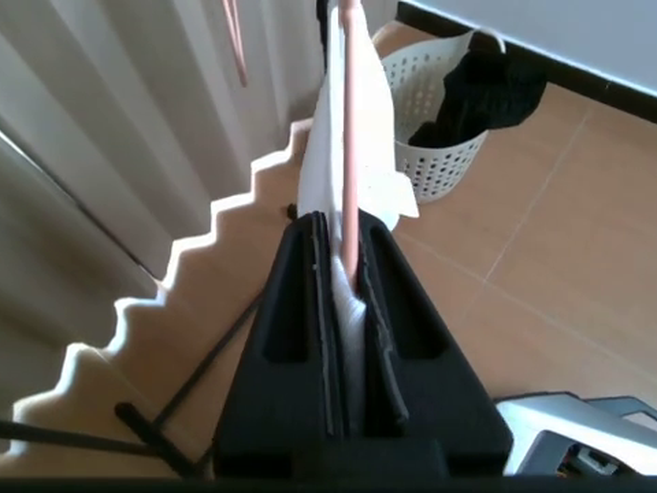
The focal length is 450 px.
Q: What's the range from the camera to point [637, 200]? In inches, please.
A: The depth is 55.5 inches.
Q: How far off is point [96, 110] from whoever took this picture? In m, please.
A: Roughly 0.899 metres from the viewpoint.
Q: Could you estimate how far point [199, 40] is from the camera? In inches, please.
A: Estimated at 40.3 inches.
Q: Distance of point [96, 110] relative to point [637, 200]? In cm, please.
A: About 153.0 centimetres, straight-line.
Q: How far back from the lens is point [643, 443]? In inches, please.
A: That's 34.0 inches.
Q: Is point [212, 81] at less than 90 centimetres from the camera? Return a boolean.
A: False
